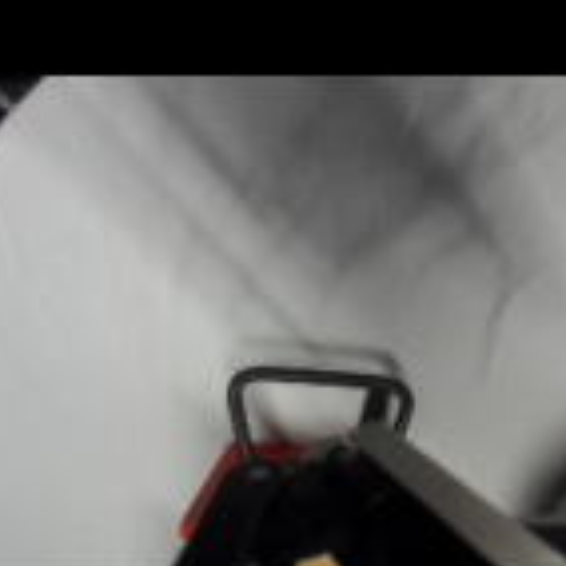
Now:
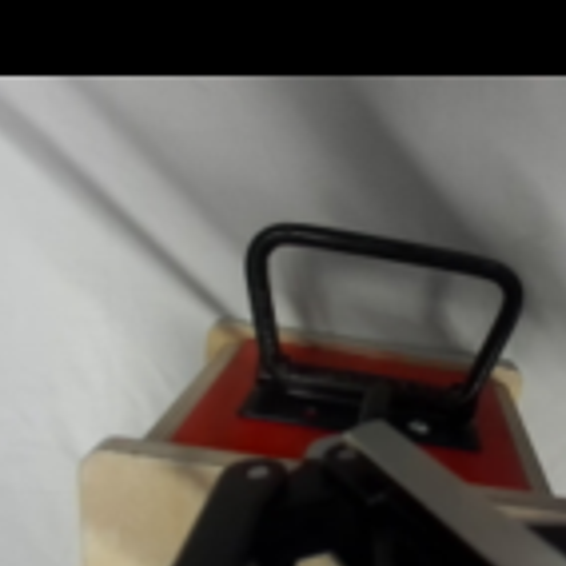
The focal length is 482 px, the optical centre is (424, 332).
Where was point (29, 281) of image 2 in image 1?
[86, 515]
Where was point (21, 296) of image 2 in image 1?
[80, 524]
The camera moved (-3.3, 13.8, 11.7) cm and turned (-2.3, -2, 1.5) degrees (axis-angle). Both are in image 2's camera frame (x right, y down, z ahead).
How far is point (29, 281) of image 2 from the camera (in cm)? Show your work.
Match in image 1: (86, 515)
Lens distortion: small
Corrected for the turn = (86, 515) rotated by (2.3, 2, -1.5) degrees = (120, 497)
Parallax in y = 497 - 281 = 216 px
Pixels from centre = 497 - 332 = 165 px
Depth = (focal length * move down - pixels from centre * move ahead) / parallax = (482 * 13.8 - 165 * 11.7) / 216 = (6651.6 - 1930.5) / 216 = 4721.1 / 216 = 21.9 cm
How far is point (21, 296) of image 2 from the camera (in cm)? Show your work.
Match in image 1: (80, 524)
Lens distortion: small
Corrected for the turn = (80, 524) rotated by (2.3, 2, -1.5) degrees = (114, 506)
Parallax in y = 506 - 296 = 210 px
Pixels from centre = 506 - 332 = 174 px
Depth = (focal length * move down - pixels from centre * move ahead) / parallax = (482 * 13.8 - 174 * 11.7) / 210 = (6651.6 - 2035.8) / 210 = 4615.8 / 210 = 22.0 cm
